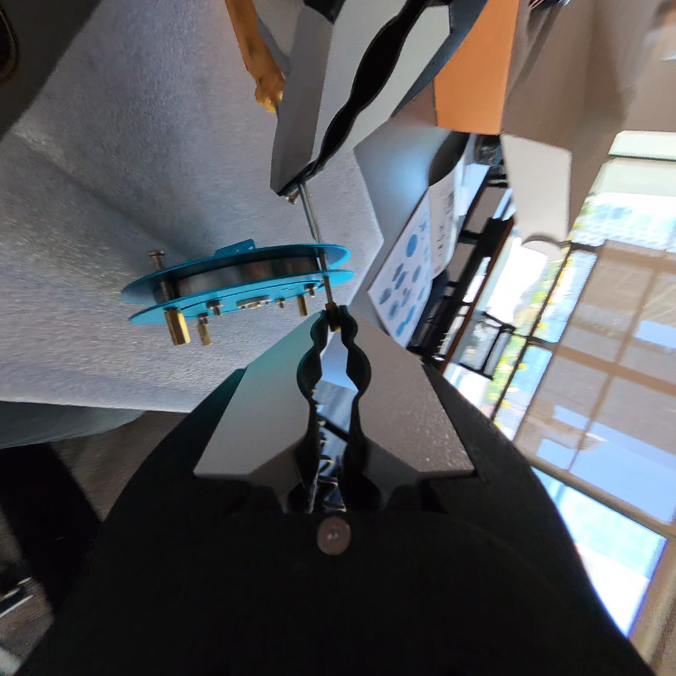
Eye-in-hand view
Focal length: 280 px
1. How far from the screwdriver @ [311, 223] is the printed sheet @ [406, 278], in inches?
16.7
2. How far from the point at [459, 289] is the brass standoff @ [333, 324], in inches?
59.6
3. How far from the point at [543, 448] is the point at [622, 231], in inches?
101.8
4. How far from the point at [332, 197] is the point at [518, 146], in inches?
12.0
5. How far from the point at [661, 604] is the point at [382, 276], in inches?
157.8
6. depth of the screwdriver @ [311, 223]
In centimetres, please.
14.8
